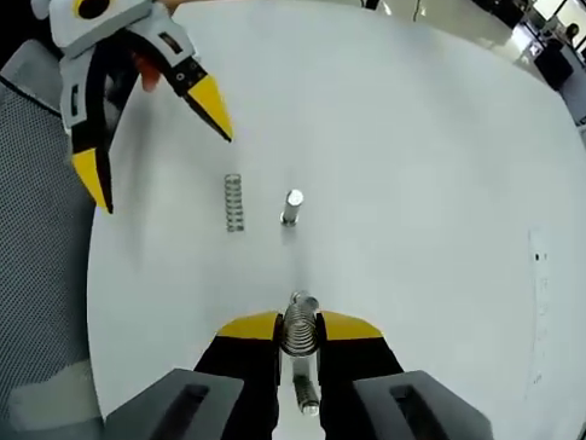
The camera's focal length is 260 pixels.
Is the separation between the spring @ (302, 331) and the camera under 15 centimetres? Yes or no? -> yes
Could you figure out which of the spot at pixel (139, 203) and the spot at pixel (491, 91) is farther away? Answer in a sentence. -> I think the spot at pixel (491, 91).
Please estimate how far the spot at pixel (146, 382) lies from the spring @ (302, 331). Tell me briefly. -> About 19 centimetres, straight-line.
